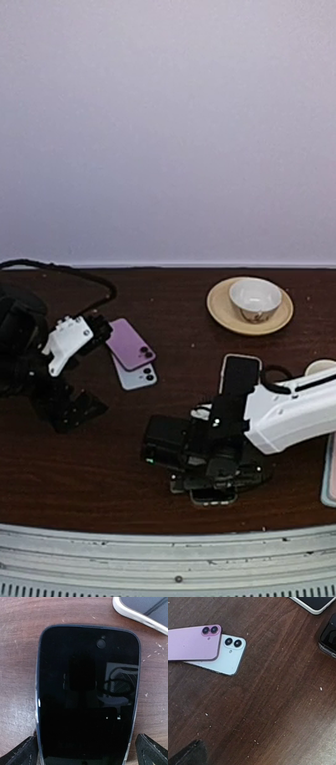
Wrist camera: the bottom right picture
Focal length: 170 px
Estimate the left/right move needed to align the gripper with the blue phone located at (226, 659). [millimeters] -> 86 mm to the left
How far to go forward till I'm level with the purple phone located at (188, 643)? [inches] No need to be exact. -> Roughly 9 in
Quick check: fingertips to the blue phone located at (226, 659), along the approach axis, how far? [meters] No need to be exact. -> Roughly 0.20 m
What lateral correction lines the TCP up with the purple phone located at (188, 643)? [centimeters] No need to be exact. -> 17 cm to the left
